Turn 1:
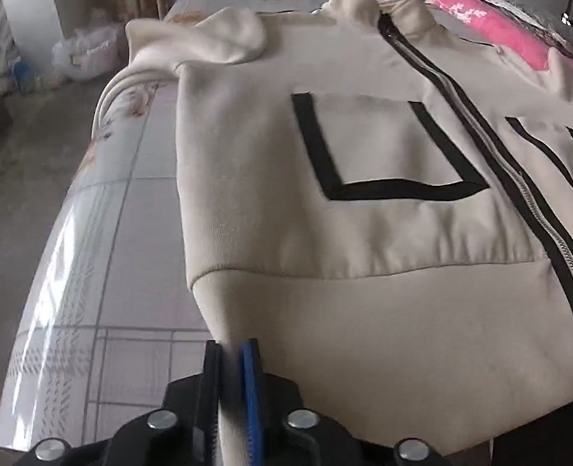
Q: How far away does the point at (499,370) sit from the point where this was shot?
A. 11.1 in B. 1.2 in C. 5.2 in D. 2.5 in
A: C. 5.2 in
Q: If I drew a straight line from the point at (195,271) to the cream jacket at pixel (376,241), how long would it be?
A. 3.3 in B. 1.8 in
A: A. 3.3 in
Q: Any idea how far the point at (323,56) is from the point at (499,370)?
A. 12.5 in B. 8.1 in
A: A. 12.5 in
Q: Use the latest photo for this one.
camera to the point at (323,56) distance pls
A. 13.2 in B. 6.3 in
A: A. 13.2 in
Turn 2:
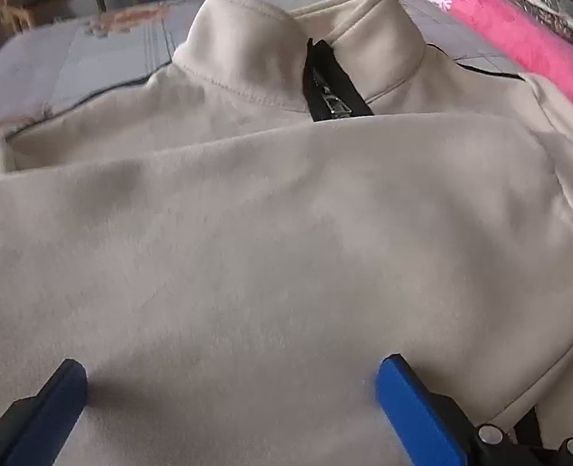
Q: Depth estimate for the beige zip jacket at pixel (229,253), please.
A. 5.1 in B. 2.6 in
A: A. 5.1 in
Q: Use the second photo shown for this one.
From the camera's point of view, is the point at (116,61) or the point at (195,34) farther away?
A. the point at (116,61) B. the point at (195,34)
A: A. the point at (116,61)
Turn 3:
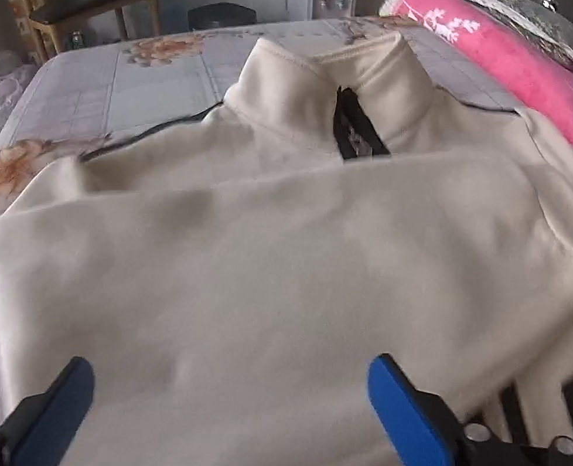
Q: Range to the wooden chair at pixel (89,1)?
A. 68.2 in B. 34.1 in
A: B. 34.1 in
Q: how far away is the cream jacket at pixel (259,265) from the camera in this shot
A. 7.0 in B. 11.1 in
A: A. 7.0 in
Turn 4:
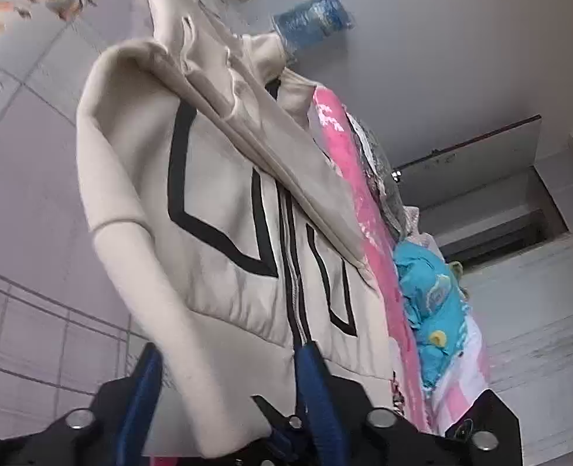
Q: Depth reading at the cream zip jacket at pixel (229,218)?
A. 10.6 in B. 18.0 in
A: A. 10.6 in
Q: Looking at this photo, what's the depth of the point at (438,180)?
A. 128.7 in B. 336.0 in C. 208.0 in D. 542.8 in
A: A. 128.7 in
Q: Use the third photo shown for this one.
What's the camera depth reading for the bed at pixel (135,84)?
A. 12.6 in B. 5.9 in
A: A. 12.6 in
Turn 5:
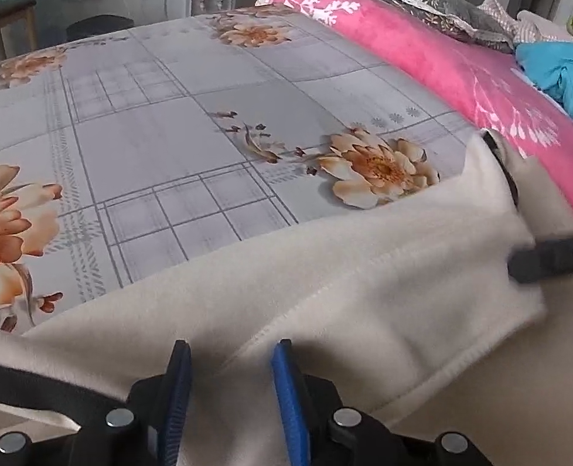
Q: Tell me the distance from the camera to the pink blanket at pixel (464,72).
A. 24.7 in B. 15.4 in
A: B. 15.4 in
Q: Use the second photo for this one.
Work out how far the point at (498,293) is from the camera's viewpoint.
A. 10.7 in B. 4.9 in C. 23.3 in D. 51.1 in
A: B. 4.9 in
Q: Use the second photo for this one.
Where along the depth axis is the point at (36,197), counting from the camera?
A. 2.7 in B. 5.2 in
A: B. 5.2 in
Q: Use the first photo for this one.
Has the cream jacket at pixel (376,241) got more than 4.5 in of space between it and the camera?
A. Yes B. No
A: A. Yes
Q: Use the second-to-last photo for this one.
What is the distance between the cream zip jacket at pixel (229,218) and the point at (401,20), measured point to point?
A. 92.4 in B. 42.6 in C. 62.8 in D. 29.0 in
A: A. 92.4 in
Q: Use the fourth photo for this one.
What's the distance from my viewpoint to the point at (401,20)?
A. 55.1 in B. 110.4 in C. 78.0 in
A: C. 78.0 in
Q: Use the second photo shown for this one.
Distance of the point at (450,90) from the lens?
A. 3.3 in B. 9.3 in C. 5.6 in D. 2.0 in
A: B. 9.3 in
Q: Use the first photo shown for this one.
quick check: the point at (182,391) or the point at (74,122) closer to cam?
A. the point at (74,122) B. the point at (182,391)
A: B. the point at (182,391)
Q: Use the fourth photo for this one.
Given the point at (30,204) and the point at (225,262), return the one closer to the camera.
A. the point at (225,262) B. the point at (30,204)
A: B. the point at (30,204)
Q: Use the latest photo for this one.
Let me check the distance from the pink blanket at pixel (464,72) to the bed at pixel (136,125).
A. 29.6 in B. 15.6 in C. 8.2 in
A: B. 15.6 in
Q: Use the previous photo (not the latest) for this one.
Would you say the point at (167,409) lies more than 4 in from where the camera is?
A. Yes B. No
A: A. Yes
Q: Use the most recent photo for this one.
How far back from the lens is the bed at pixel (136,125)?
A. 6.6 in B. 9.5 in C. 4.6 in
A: B. 9.5 in
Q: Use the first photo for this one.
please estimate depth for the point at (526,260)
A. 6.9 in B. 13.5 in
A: A. 6.9 in
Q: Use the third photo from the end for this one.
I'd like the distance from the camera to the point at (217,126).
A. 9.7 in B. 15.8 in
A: A. 9.7 in
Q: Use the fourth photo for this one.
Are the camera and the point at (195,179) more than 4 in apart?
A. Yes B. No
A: A. Yes
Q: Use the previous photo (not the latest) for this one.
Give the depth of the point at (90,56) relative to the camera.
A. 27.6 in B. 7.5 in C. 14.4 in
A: B. 7.5 in
